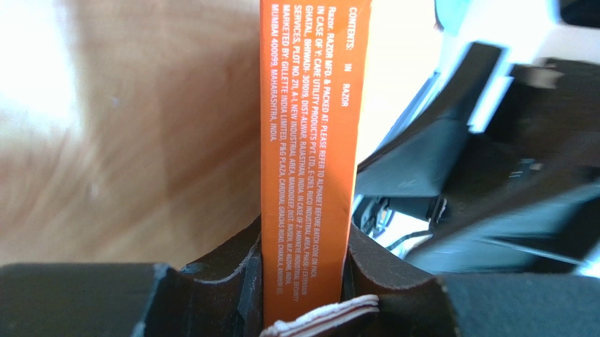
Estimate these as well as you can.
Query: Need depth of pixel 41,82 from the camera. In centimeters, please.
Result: Around 7.5 cm.
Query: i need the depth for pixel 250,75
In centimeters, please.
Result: Around 13.9 cm.
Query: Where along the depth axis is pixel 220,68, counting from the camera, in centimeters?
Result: Around 12.3 cm.
